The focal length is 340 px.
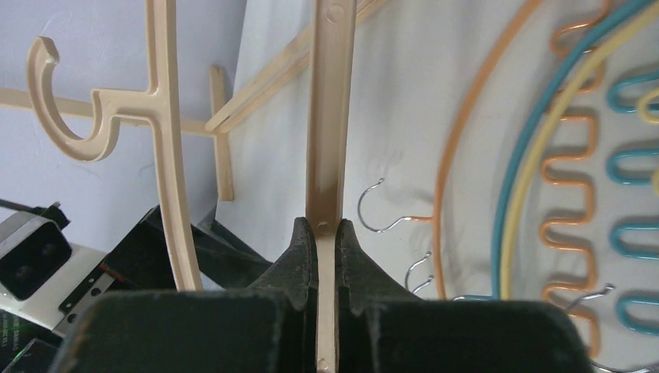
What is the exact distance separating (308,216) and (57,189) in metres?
0.624

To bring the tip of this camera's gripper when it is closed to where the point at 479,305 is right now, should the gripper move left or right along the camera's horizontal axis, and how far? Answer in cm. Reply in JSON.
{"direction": "right", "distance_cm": 1.6}

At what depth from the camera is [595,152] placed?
232mm

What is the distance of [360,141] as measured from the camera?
1.298 ft

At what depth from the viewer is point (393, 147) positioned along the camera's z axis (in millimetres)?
361

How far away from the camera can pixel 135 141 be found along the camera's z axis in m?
0.617

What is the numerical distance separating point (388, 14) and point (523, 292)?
30.7 cm

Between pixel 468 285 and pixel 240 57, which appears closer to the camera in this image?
pixel 468 285

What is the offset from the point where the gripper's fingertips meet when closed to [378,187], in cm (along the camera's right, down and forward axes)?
(5.3, -1.6, 22.5)

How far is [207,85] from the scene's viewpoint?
674 mm

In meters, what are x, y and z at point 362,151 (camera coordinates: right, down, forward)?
(0.035, -0.042, 0.393)

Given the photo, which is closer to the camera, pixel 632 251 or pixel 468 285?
pixel 632 251

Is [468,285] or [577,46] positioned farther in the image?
[468,285]

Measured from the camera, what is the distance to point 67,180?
564mm

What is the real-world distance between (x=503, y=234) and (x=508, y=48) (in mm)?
154

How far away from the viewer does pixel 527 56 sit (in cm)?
26.6

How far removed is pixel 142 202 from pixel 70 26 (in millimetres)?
315

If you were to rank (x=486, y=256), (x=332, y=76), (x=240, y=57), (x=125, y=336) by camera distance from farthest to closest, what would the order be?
1. (x=240, y=57)
2. (x=486, y=256)
3. (x=332, y=76)
4. (x=125, y=336)

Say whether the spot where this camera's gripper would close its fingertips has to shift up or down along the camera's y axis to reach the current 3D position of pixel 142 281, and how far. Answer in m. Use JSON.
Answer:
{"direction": "down", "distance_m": 0.055}

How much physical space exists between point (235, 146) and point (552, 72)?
20.03 inches

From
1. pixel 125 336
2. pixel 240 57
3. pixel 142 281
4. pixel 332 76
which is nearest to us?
pixel 125 336

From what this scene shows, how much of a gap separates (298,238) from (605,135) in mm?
236

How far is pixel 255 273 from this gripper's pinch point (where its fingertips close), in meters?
0.139

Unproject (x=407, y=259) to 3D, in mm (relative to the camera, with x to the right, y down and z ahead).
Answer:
(77, 75, 345)

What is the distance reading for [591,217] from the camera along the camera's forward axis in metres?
0.232

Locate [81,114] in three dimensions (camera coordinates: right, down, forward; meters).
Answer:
(-0.417, -0.120, 0.551)

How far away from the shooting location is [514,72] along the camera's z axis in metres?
0.273
